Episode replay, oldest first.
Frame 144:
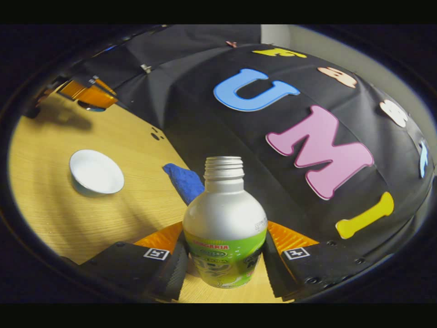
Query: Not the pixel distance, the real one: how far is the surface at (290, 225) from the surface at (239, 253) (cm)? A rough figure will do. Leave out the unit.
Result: 50
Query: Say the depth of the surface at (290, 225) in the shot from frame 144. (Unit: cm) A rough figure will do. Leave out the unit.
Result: 46
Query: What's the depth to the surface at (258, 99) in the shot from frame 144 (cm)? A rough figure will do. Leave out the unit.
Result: 50
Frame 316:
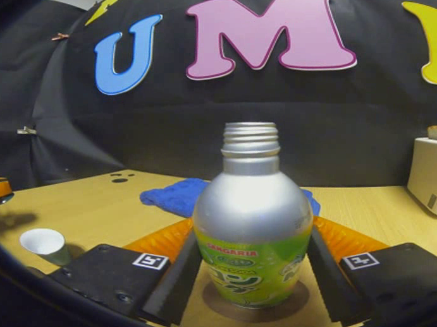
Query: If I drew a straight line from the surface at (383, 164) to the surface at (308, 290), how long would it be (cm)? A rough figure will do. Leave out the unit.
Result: 38
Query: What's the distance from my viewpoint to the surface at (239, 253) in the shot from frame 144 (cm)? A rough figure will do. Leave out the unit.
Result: 9
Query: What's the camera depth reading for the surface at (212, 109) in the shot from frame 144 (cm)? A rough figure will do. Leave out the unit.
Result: 57
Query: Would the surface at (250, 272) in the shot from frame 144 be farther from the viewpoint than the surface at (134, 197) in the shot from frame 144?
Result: no
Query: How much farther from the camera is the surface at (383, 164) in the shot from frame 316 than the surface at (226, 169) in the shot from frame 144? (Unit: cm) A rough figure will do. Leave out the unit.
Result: 25
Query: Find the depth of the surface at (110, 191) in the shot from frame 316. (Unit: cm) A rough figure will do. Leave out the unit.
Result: 53
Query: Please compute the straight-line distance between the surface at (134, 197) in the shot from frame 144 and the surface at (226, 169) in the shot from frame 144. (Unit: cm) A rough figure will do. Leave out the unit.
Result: 21
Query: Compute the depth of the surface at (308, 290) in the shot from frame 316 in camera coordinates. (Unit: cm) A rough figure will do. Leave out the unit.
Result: 16
